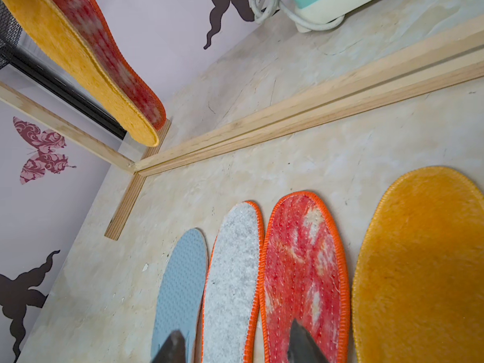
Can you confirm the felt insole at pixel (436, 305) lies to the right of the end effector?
Yes.
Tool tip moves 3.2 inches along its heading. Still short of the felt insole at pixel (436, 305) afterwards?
No.
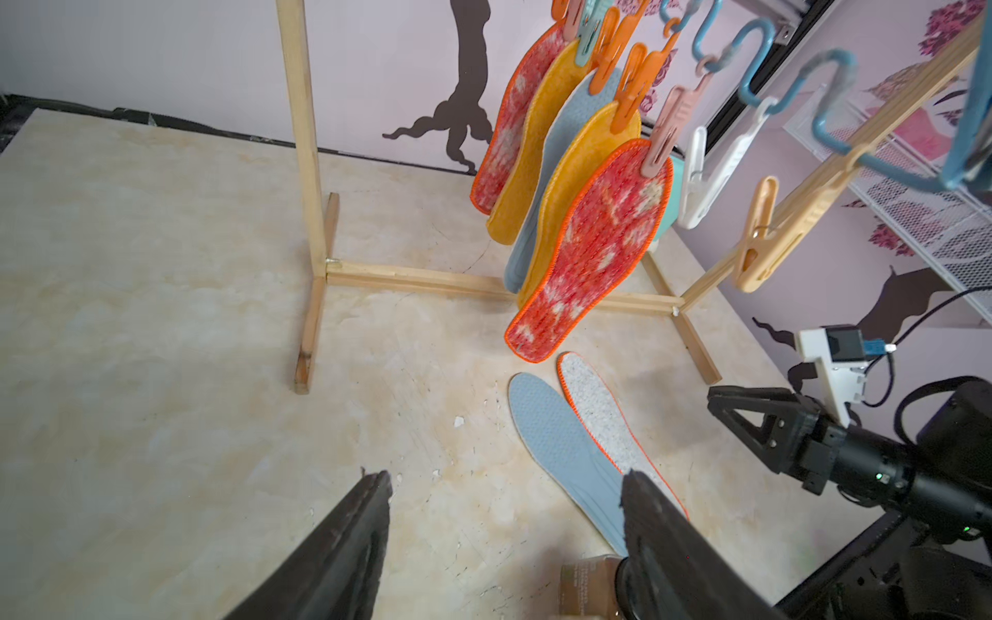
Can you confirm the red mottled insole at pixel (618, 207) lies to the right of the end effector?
Yes.
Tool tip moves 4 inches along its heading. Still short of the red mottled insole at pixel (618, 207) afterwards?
Yes.
